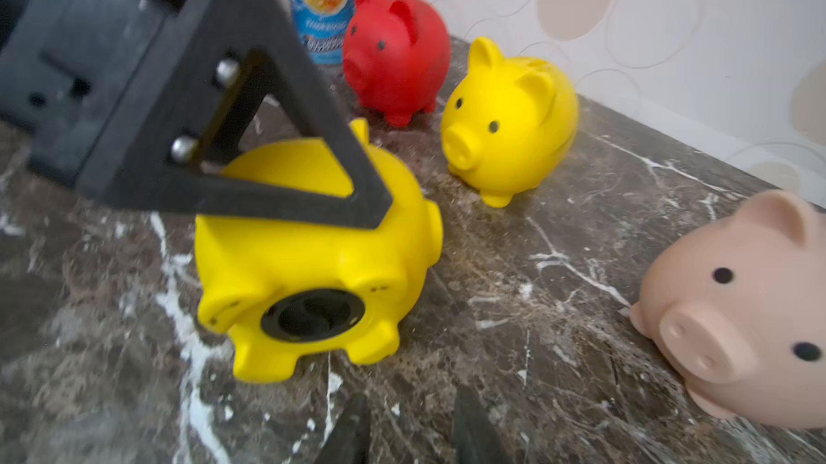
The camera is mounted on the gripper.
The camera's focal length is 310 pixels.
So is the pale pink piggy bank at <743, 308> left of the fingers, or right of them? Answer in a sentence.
In this image, the pale pink piggy bank at <743, 308> sits on the gripper's right.
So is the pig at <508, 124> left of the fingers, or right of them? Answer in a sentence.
In this image, the pig at <508, 124> sits on the gripper's right.
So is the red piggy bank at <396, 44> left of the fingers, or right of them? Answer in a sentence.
In this image, the red piggy bank at <396, 44> sits on the gripper's left.
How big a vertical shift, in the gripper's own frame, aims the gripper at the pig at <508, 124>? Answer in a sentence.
The up/down offset of the pig at <508, 124> from the tool axis, in the tool frame, is 5.5 centimetres up.
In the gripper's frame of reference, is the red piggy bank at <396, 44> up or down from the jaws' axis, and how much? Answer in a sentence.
The end-effector-frame vertical offset from the gripper line to the red piggy bank at <396, 44> comes out to 10.6 centimetres up.
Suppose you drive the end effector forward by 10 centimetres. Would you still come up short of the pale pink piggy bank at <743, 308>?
no
